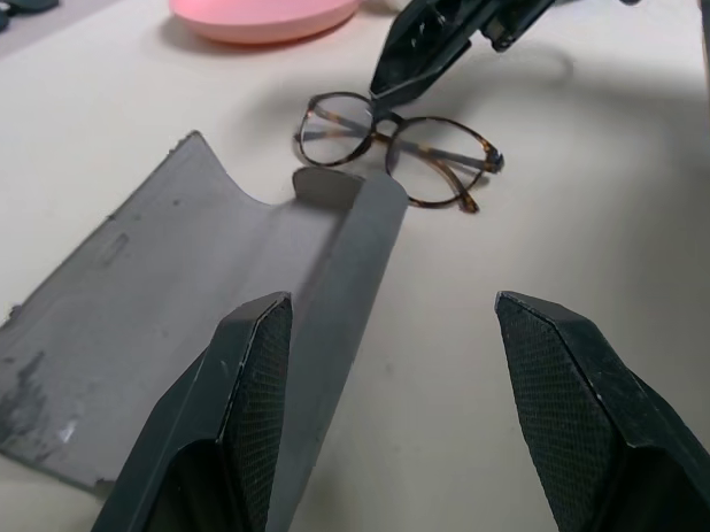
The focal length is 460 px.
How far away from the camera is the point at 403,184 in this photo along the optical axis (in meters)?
0.239

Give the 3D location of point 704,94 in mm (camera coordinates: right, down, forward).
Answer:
(219, -107, 279)

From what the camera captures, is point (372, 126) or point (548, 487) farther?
point (372, 126)

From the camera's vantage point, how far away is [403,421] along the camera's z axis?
0.153 metres

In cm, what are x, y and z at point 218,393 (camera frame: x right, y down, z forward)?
(-2.0, 1.8, 6.5)

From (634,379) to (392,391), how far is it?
0.103 meters

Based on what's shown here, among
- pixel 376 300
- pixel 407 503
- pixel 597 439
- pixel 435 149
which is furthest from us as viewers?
pixel 435 149

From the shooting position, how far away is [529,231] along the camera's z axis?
21.1 cm

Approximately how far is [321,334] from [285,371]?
55 mm

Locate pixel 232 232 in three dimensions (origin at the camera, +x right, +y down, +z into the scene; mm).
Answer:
(-60, -16, 222)

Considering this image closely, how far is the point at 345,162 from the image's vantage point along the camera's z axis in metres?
0.255

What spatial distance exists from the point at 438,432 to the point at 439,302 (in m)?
0.055

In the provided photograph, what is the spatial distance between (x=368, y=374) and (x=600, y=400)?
4.30 inches

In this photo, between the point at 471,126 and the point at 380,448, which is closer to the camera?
the point at 380,448

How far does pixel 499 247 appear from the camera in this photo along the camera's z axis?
0.673 feet

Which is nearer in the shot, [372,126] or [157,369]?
[157,369]

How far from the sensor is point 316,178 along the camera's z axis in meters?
0.214

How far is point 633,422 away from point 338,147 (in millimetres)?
228

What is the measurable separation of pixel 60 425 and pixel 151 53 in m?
0.341

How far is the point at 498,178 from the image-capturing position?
23.7 centimetres

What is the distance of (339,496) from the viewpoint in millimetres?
138

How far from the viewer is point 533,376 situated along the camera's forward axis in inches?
3.36

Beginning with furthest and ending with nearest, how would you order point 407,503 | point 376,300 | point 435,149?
point 435,149, point 376,300, point 407,503
